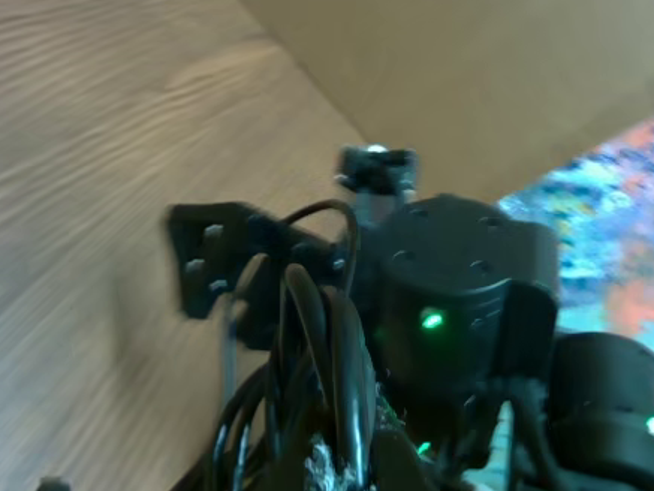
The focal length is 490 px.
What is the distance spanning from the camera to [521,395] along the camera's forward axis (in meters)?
0.190

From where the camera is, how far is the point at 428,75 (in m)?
0.700

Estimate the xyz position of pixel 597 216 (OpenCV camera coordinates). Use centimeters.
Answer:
(43.1, -4.6, 74.5)

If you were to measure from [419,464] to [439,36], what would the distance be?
2.268 feet

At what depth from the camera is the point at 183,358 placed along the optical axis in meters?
0.438

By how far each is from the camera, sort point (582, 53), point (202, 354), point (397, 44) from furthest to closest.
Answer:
point (397, 44) > point (582, 53) > point (202, 354)

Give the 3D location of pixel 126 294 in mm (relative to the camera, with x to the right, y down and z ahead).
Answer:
(-173, 42, 431)

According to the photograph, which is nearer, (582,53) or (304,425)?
(304,425)

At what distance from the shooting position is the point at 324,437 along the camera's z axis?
0.073 meters

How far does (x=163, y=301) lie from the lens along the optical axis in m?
0.451

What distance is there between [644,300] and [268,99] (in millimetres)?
702

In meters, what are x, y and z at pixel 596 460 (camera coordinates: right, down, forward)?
(0.105, 0.084, 0.182)

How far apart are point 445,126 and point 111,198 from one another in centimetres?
48.8

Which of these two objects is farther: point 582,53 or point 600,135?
point 600,135

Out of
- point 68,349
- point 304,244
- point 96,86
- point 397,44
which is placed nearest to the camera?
point 304,244

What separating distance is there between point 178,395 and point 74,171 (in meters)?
0.221

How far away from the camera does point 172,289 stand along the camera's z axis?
1.516 ft

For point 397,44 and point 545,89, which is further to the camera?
point 397,44

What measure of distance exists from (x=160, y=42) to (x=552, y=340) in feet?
1.892

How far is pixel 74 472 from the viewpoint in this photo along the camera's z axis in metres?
0.350

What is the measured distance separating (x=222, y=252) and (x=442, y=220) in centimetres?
11.5

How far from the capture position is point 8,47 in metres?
0.462

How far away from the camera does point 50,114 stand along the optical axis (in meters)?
0.459
